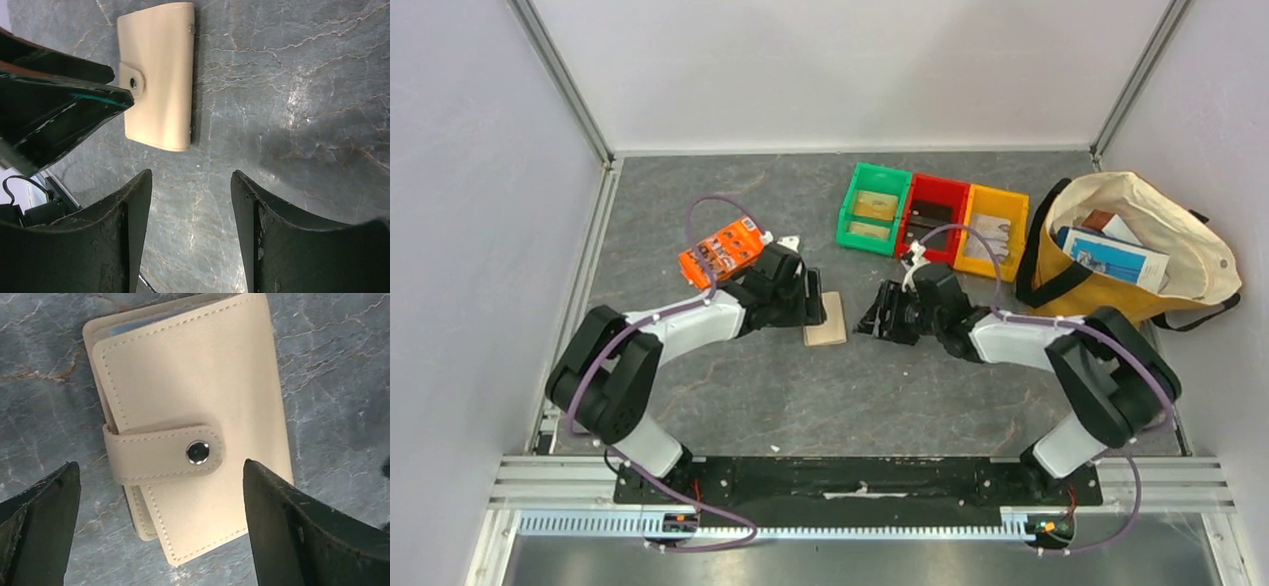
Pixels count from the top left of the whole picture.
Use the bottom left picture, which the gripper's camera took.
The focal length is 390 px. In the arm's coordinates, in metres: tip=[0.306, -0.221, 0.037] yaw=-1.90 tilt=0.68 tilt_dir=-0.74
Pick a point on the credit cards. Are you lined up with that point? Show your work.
Credit cards: at (131, 327)
Spot straight below the gripper: (157, 471)
Error right in the picture ≈ -0.008 m
Error up in the picture ≈ 0.055 m
Picture right, in the arm's axes = (cos(yaw), sin(yaw)) = (cos(-1.90), sin(-1.90)) = (-0.323, -0.946)
Picture up, in the arm's axes = (-sin(yaw), cos(yaw)) = (0.946, -0.323)
Move = error right × picture right + error up × picture up = -0.008 × (-0.323, -0.946) + 0.055 × (0.946, -0.323) = (0.055, -0.010) m
New position = tip + move = (0.306, -0.221) + (0.055, -0.010) = (0.361, -0.231) m
Distance to move = √(0.055² + (-0.010)²) = 0.056 m
Lined up (within 0.02 m)? 0.056 ≥ 0.02, so no
